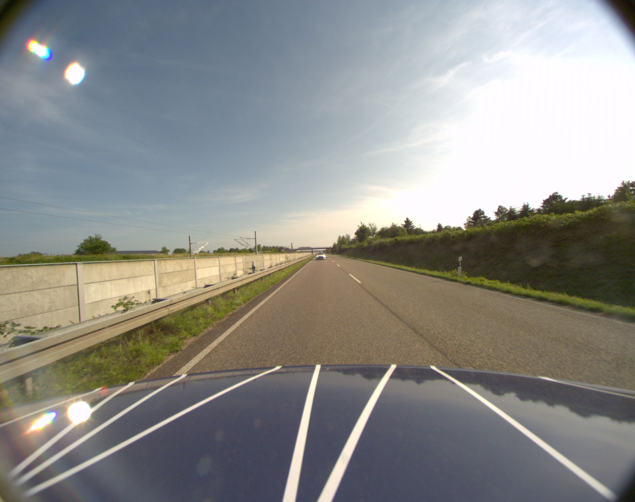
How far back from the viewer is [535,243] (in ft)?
38.1

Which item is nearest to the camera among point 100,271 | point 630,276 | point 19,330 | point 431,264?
point 630,276

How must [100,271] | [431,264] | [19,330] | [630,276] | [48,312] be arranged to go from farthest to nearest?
1. [431,264]
2. [100,271]
3. [48,312]
4. [19,330]
5. [630,276]

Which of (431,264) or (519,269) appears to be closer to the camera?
(519,269)

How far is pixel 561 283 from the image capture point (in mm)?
8408

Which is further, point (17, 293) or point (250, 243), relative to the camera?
point (250, 243)

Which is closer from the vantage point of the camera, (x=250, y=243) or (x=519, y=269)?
(x=519, y=269)

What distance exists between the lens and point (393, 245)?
34.0 meters

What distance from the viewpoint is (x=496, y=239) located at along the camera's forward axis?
48.9ft

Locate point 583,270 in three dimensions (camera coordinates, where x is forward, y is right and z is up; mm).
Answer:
(8265, 9810, -628)

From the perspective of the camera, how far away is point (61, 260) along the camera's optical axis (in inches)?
1191

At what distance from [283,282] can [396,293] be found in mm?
6504

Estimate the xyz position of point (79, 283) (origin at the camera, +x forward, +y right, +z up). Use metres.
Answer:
(10.94, -11.71, -1.45)

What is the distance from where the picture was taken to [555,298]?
7.92 m

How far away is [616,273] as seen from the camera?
7353 mm

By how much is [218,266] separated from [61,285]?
1532 cm

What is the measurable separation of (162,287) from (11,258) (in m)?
26.7

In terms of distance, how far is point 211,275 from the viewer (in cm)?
2382

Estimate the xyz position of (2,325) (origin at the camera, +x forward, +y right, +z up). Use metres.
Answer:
(8.26, -11.71, -2.66)

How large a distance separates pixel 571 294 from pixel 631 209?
166 inches

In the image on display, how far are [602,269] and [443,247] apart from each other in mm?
12840

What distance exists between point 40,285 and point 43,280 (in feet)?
0.72

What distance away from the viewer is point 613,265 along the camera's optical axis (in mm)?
7644
